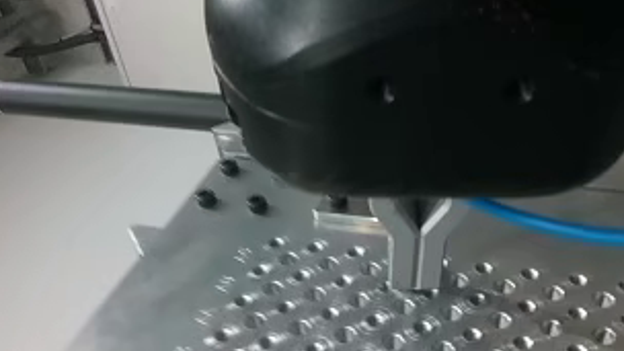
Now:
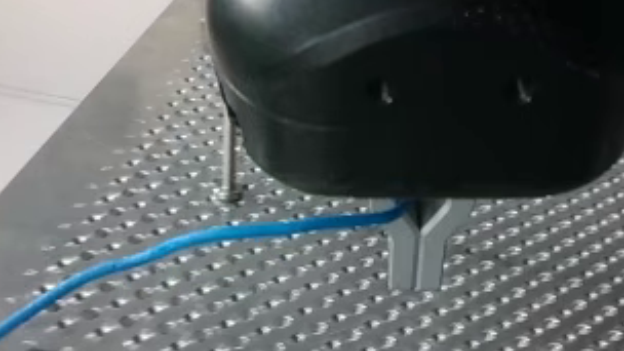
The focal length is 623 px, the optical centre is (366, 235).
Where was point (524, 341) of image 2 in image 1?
out of view
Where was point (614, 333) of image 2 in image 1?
out of view
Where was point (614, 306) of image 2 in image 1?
out of view
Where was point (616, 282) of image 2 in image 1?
out of view
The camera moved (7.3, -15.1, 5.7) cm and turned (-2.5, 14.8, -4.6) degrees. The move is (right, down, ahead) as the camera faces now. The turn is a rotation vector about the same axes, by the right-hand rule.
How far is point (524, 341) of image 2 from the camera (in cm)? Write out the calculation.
Same point in image 1: out of view, so can't triangulate
Depth ≈ 37.7 cm
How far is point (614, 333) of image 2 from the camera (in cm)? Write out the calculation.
Same point in image 1: out of view, so can't triangulate
Depth ≈ 39.3 cm
